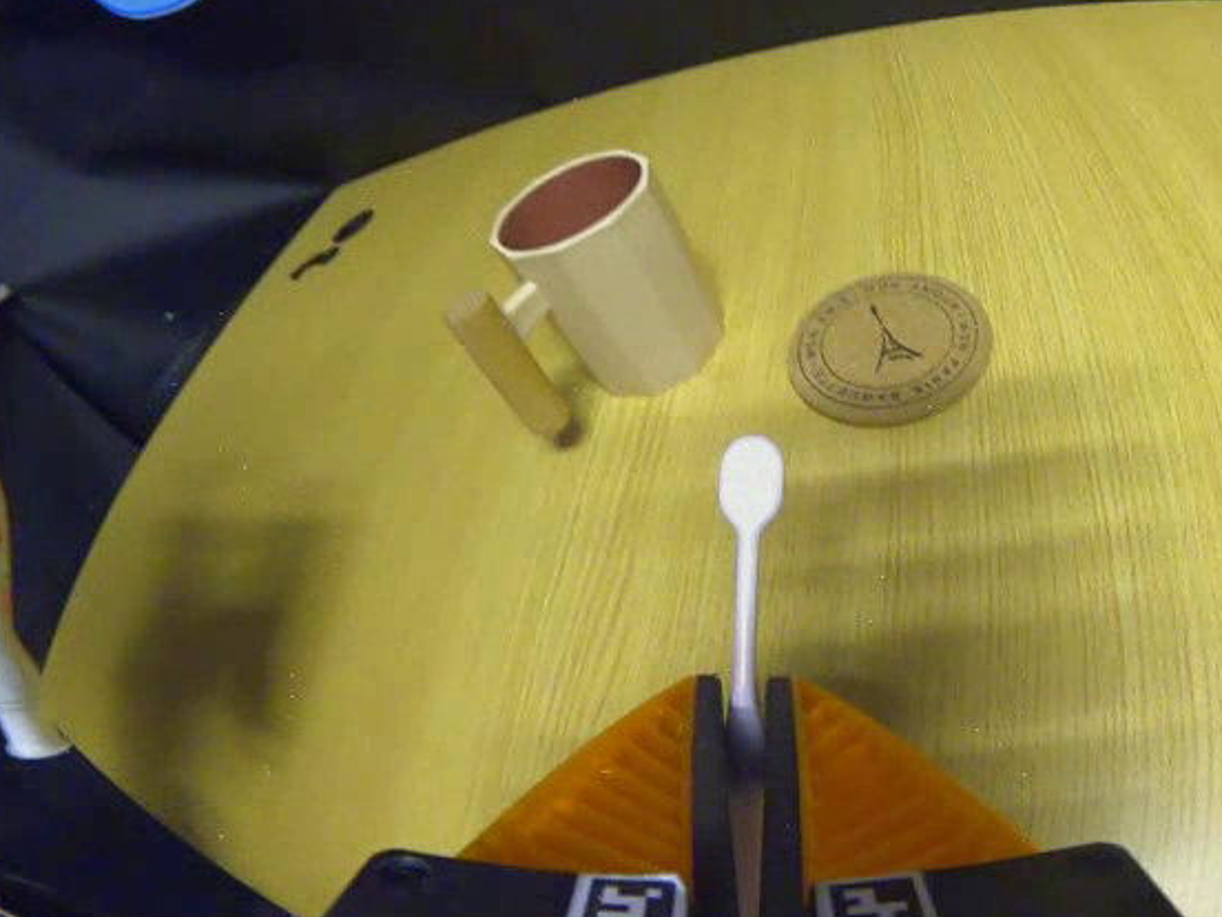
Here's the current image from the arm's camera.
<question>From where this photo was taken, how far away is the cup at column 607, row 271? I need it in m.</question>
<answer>~0.285m</answer>
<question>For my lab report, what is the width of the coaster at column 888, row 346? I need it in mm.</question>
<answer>~90mm</answer>
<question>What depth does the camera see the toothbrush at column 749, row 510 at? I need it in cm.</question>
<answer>~15.5cm</answer>
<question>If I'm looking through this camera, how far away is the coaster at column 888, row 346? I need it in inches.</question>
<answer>~12.2in</answer>
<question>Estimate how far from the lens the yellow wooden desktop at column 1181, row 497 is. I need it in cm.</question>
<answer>~21.0cm</answer>
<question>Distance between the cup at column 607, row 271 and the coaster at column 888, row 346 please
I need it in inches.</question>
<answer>~5.0in</answer>
